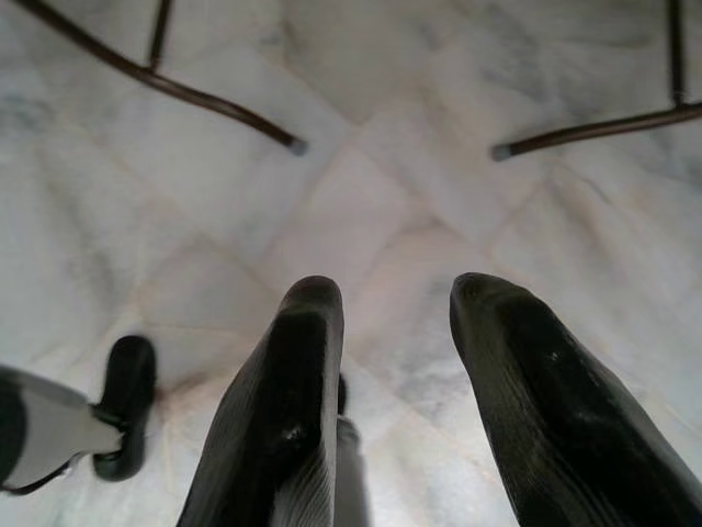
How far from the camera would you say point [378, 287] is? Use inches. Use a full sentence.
In camera coordinates, point [378, 287] has a depth of 26.6 in.
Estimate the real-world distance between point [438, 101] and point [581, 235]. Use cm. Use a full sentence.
A string stretched from point [438, 101] to point [581, 235] would measure 33.5 cm.
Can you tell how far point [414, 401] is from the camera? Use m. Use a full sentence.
Point [414, 401] is at a depth of 0.649 m.
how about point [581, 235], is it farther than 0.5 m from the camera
Yes
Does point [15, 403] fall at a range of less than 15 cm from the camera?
No
